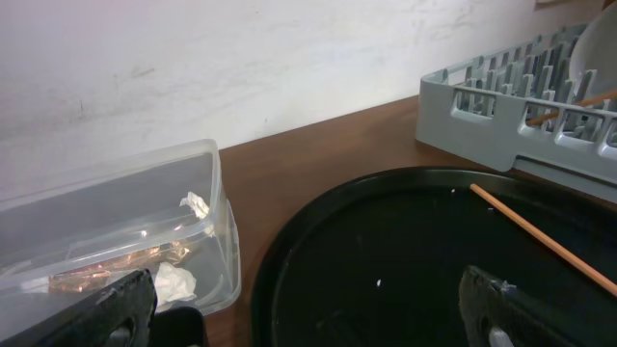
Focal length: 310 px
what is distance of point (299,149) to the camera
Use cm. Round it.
In this image, the depth of point (299,149) is roughly 57 centimeters.
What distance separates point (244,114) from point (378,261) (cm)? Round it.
Point (244,114) and point (378,261) are 40 centimeters apart.
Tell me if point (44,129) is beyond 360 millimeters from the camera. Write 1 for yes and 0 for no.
1
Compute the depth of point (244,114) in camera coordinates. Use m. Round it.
Point (244,114) is at a depth of 0.61 meters.
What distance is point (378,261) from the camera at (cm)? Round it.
The camera is separated from point (378,261) by 32 centimeters.
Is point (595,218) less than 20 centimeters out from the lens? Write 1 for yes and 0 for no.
0
